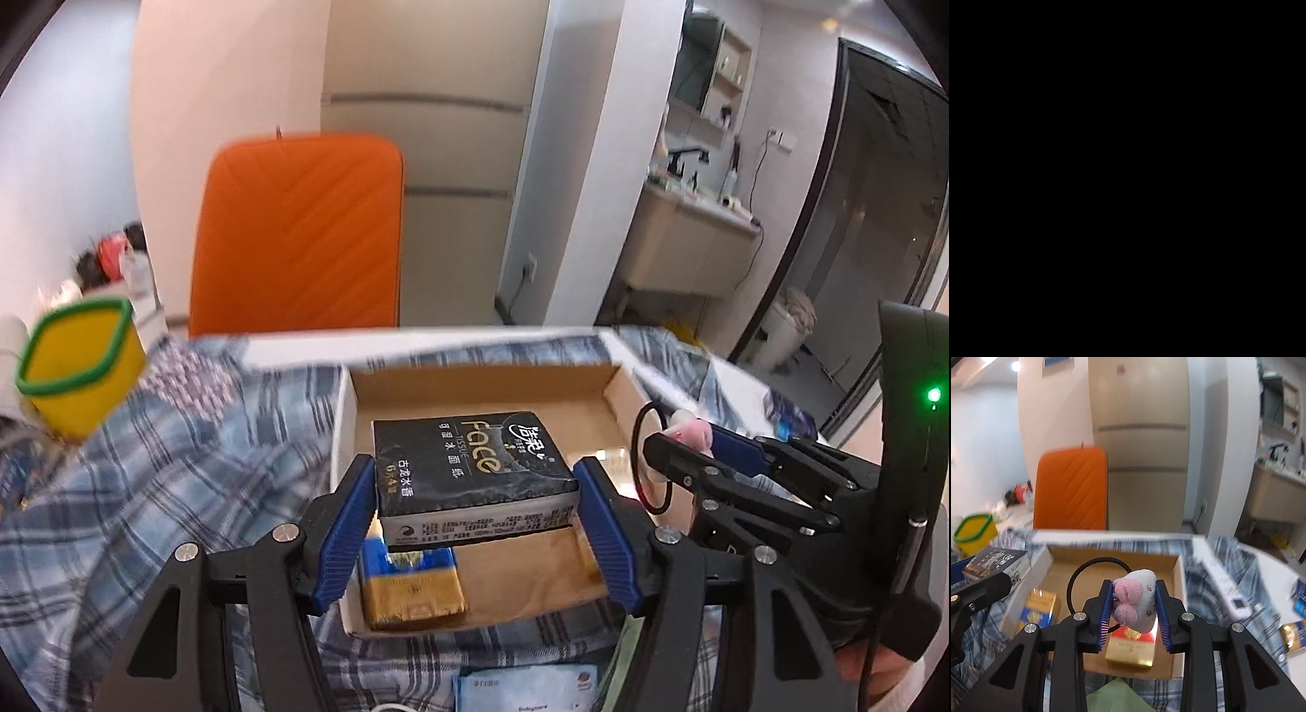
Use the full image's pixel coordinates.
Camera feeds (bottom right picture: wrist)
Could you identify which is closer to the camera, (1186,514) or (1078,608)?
(1078,608)

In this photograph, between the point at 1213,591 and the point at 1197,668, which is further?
the point at 1213,591

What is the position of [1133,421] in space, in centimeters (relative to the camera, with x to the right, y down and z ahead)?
(2.1, -58.2, 72.2)

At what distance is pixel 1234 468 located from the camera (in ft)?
2.78

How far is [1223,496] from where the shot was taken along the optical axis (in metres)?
0.98

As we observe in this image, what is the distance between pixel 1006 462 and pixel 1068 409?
2.00 m

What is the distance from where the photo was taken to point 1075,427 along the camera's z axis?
117.2 centimetres

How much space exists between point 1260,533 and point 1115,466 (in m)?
1.71

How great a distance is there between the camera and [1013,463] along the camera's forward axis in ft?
7.60

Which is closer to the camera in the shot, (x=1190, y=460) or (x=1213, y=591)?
(x=1213, y=591)

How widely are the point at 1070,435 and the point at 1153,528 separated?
1.07 meters

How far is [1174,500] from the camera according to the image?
3.190 ft

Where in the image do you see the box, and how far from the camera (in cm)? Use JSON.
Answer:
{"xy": [1111, 552], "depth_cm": 27.1}

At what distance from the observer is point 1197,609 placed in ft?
0.69

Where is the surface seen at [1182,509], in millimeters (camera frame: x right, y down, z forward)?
(335, -158, 1003)

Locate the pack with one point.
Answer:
(997,564)

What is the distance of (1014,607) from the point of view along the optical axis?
0.626 ft

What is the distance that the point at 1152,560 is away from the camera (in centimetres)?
26.5

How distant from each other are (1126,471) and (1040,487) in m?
0.49
